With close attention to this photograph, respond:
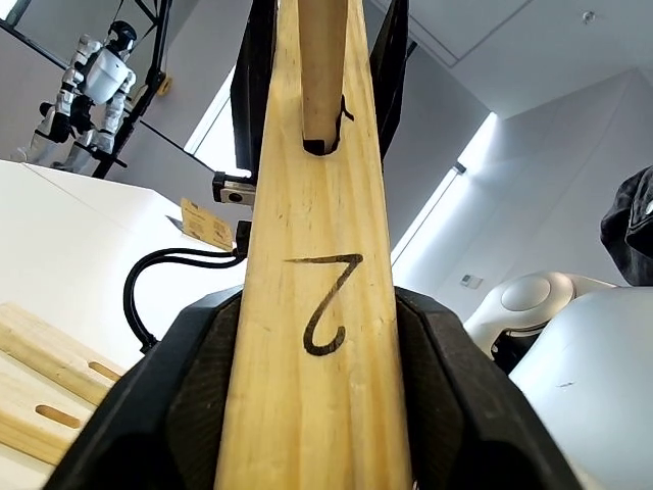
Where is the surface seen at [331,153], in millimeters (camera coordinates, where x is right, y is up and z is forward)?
(2, 37, 102)

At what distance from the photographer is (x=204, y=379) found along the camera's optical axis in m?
0.06

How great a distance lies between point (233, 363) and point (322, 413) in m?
0.02

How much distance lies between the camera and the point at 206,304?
0.251ft

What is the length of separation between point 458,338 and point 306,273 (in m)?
0.04

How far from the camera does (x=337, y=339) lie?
0.07 m

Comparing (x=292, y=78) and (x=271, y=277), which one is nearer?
(x=271, y=277)

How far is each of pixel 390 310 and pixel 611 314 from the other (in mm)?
172

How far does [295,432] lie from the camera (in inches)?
2.55

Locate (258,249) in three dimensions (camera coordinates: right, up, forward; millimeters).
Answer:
(-19, 5, 86)

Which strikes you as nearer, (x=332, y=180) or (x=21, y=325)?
(x=332, y=180)

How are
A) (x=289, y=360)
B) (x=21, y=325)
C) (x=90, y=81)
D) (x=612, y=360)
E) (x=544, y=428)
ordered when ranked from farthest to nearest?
(x=90, y=81) > (x=21, y=325) > (x=612, y=360) > (x=289, y=360) > (x=544, y=428)

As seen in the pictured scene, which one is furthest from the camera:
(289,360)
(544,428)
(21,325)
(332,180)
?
(21,325)

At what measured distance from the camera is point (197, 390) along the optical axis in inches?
2.32

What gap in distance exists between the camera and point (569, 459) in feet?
0.43

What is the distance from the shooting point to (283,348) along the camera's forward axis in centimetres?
7.3

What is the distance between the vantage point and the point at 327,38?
0.08 meters

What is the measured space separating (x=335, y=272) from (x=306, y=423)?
37mm

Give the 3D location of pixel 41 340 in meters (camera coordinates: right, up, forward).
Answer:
(-0.242, -0.062, 0.262)

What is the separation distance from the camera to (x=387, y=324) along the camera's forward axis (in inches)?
3.03

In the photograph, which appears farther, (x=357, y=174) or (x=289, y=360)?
(x=357, y=174)

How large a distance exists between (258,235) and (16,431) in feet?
0.78
